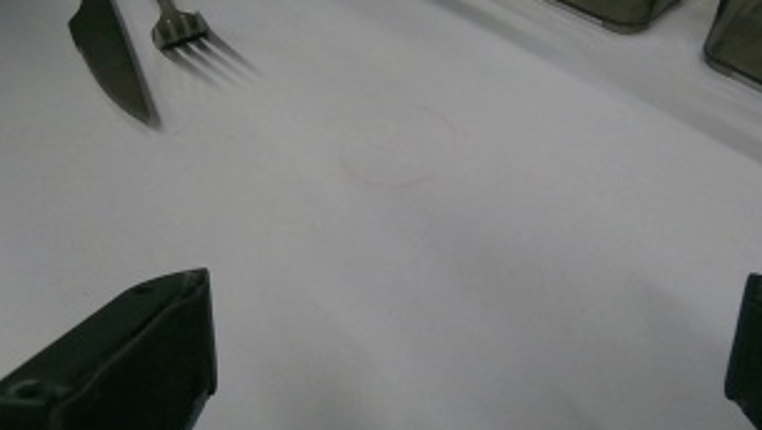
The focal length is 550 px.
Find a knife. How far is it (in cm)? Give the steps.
Location: (96, 28)
Edges: (79, 47), (123, 30)
Span in pixels = √((123 − 79)² + (47 − 30)²) = 47 px
True span ≈ 2.0 cm
Distance = focal length × true span ÷ span in pixels = 550 × 2.0 ÷ 47 = 23.4 cm
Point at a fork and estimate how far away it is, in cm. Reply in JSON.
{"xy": [181, 28], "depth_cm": 23.6}
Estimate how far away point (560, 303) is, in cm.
14.1
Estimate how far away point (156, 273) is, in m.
0.159
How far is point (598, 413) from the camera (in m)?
0.123
